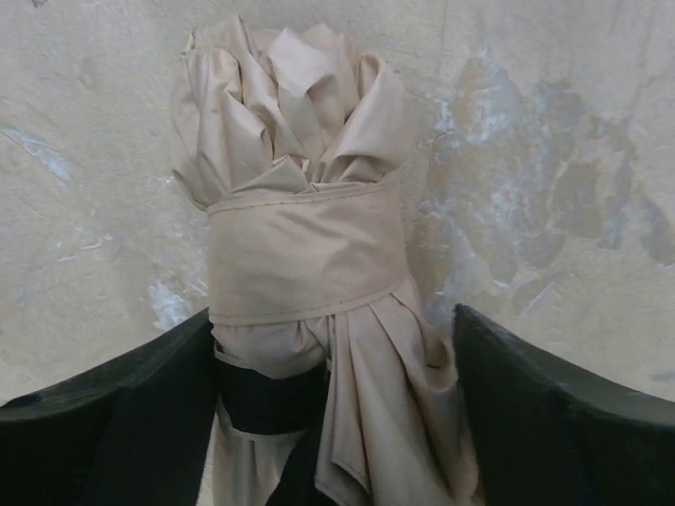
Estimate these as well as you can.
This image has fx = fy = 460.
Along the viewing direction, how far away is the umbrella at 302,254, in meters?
about 0.105 m

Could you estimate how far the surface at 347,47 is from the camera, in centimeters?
about 10.8 cm

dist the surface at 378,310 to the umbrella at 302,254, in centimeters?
about 2.4 cm

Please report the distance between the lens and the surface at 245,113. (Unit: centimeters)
about 9.8 cm

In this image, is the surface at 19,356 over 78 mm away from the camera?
yes

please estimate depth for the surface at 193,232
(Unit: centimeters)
about 16.3 cm

